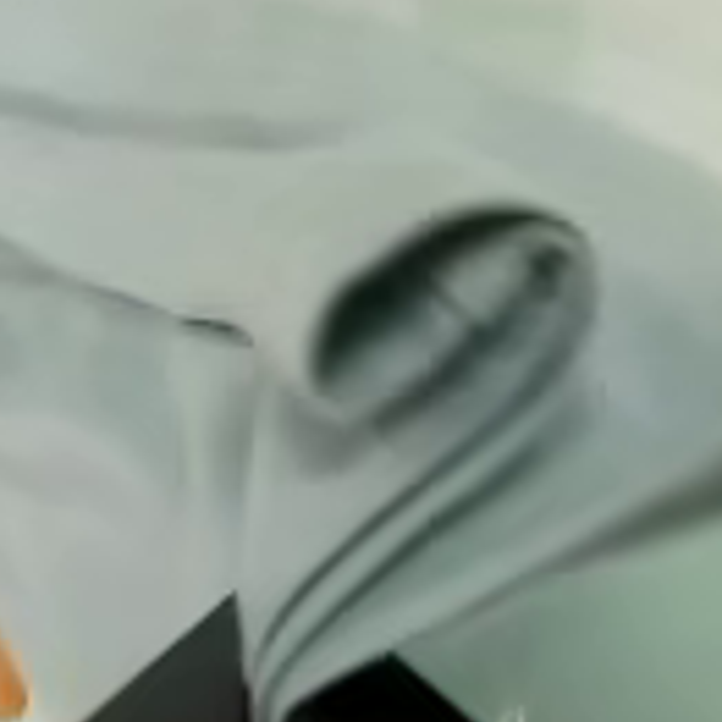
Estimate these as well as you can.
the depth at pixel 597,52? 12.2 inches.
Looking at this photo, what's the depth of pixel 201,675? 6.1 inches.
Tell me the distance from the viewpoint to pixel 394,669. 6.3 inches.
Is it the case that pixel 410,52 lies farther from the camera than pixel 421,697? Write 1 for yes and 0 for no. 1
